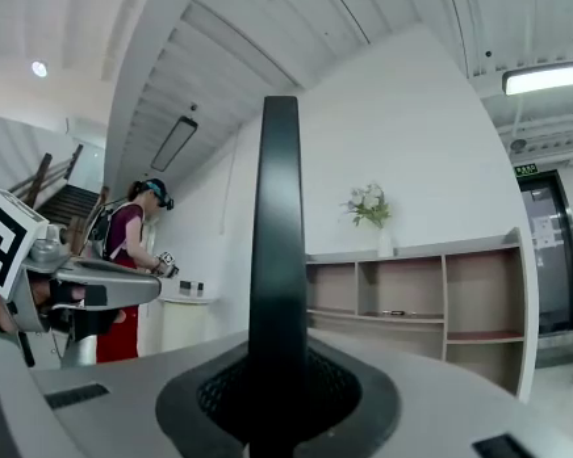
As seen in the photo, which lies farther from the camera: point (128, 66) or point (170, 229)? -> Between point (128, 66) and point (170, 229), the object deeper in the scene is point (170, 229).
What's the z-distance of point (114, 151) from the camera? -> The distance between the lens and point (114, 151) is 2.24 metres.
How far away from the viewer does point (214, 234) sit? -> The estimated depth of point (214, 234) from the camera is 1.99 metres.
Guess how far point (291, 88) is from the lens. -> The picture puts point (291, 88) at a depth of 1.73 metres.
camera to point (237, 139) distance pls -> The camera is separated from point (237, 139) by 2.21 metres.
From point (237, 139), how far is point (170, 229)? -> The actual distance between point (237, 139) and point (170, 229) is close to 2.02 metres.
